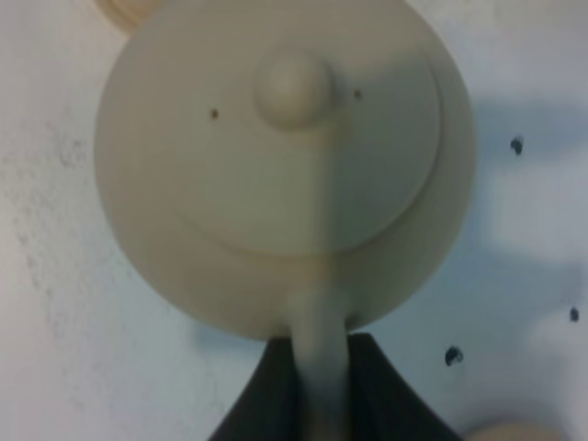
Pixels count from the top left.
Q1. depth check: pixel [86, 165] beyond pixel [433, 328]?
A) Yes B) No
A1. B

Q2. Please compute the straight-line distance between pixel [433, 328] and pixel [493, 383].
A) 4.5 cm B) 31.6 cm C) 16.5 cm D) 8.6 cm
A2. A

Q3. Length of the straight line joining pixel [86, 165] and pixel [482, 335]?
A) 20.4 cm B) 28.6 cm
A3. A

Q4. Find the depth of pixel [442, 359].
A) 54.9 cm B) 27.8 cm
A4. B

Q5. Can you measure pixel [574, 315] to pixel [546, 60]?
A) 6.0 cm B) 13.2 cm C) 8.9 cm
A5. B

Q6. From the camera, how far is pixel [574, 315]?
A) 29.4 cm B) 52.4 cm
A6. A

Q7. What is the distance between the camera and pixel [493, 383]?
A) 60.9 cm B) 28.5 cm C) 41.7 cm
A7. B

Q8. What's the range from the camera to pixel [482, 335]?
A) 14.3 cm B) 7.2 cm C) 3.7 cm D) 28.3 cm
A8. D

